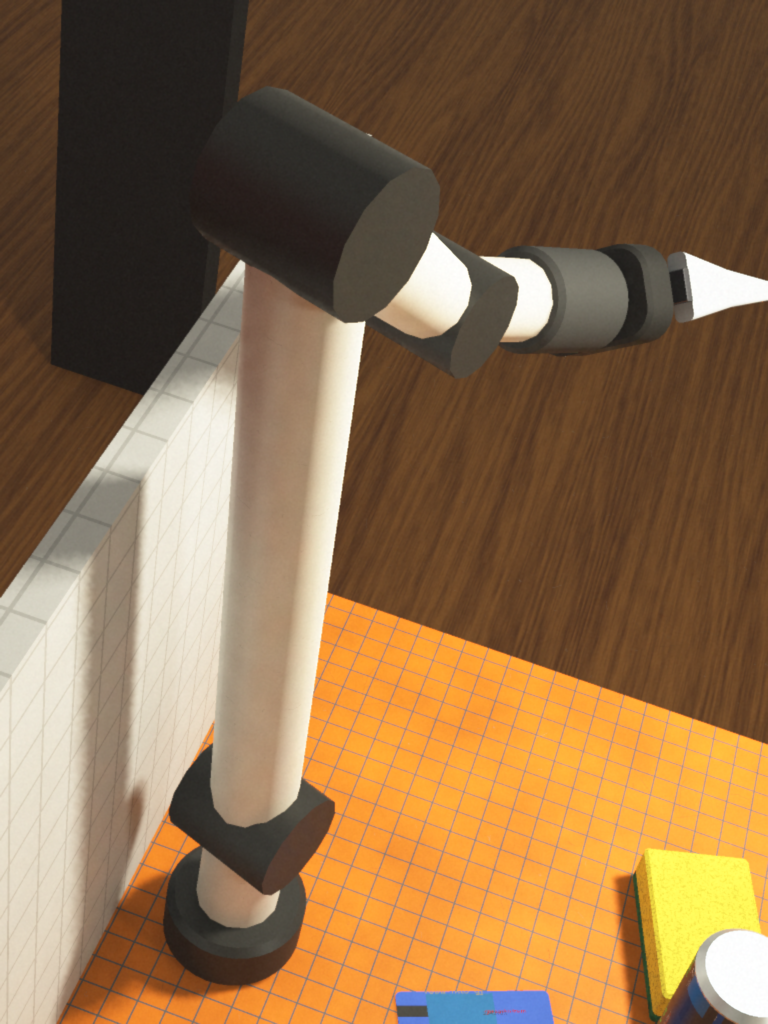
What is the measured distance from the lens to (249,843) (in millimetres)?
783

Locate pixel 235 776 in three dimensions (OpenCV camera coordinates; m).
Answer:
(-0.070, 0.124, 0.757)

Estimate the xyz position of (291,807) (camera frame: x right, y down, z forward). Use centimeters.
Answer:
(-4.5, 14.4, 78.6)

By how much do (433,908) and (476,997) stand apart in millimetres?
59

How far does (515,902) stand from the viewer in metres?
0.930

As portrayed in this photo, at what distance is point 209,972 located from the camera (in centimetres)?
85.1

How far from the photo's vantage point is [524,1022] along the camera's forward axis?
0.874 meters

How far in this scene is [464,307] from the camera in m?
0.763

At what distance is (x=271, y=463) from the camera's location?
0.603m

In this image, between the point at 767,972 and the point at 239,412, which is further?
the point at 767,972

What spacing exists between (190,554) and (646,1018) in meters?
0.369

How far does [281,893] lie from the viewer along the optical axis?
86.7cm

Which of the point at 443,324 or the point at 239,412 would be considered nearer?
the point at 239,412

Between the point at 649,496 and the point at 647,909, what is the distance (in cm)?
144.5

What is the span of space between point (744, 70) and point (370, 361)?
1.379 metres

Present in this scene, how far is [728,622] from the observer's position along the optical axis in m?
2.161

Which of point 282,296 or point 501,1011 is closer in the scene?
point 282,296

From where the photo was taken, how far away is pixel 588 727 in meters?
1.034

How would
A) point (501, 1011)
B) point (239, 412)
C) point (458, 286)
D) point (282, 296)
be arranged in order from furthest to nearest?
point (501, 1011) > point (458, 286) > point (239, 412) > point (282, 296)

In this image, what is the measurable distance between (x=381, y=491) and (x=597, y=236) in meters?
0.812

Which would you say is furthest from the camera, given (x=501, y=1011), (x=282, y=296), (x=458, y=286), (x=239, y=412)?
(x=501, y=1011)

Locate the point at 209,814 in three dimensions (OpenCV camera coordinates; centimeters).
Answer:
(-8.6, 14.8, 79.2)

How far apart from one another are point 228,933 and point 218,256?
143.7 centimetres
